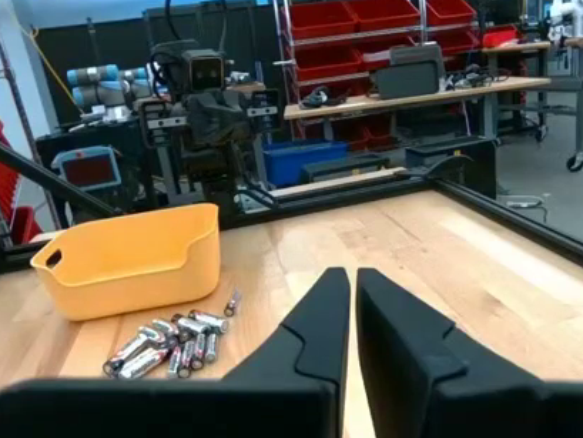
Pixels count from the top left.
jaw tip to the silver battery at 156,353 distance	14.3 inches
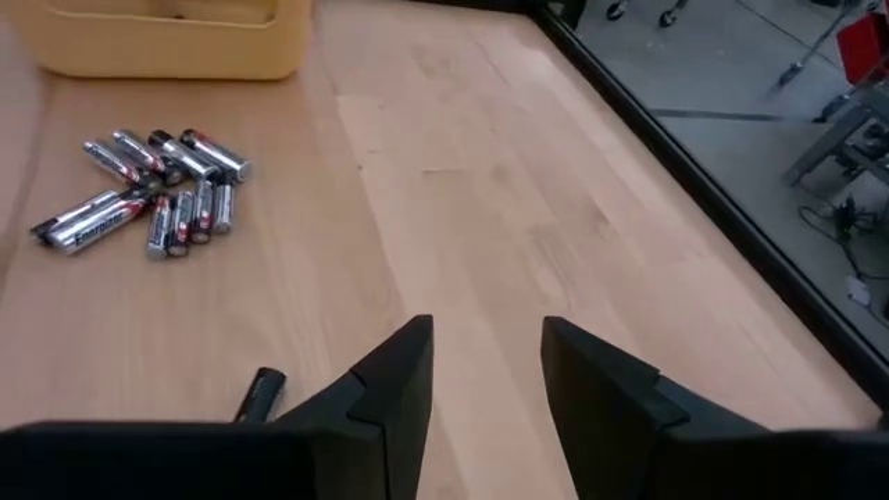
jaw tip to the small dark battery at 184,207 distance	8.7 inches
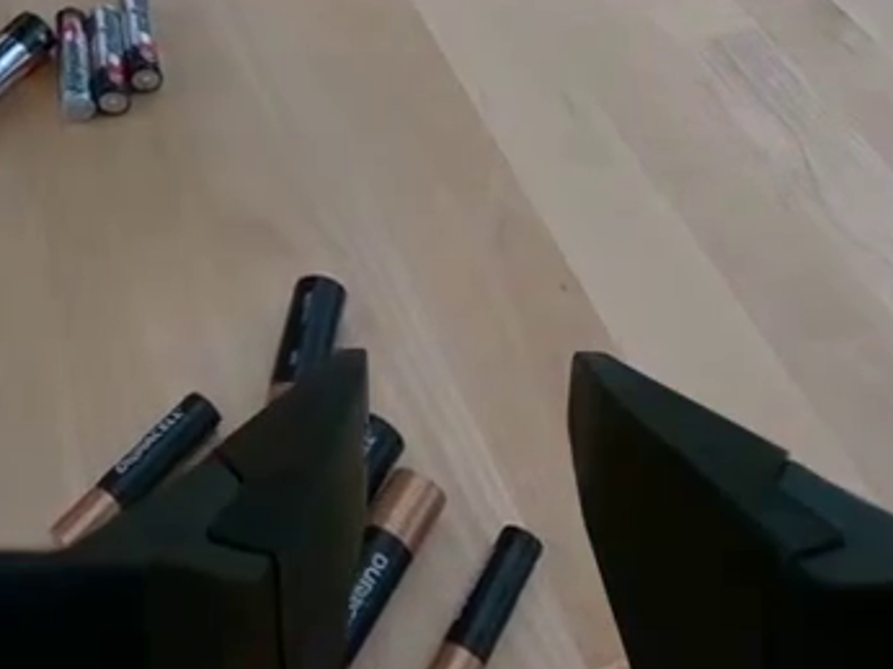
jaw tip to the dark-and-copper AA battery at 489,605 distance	3.6 inches
